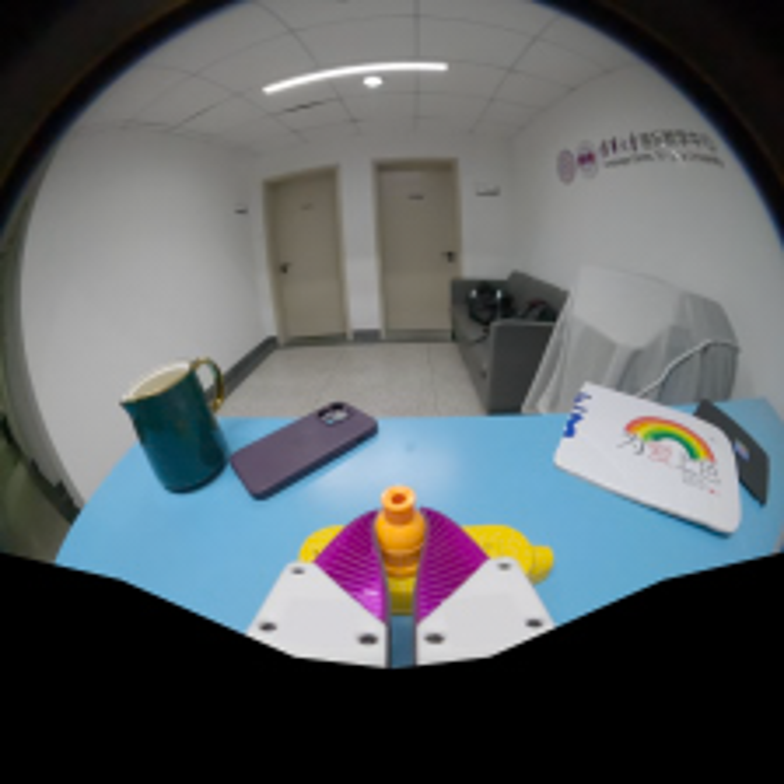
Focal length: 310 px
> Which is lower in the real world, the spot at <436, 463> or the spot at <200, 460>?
The spot at <436, 463> is lower.
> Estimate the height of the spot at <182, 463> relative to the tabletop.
Its height is 40 mm.
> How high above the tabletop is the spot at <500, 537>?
Its height is 32 mm.
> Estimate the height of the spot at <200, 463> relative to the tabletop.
It's 31 mm up.
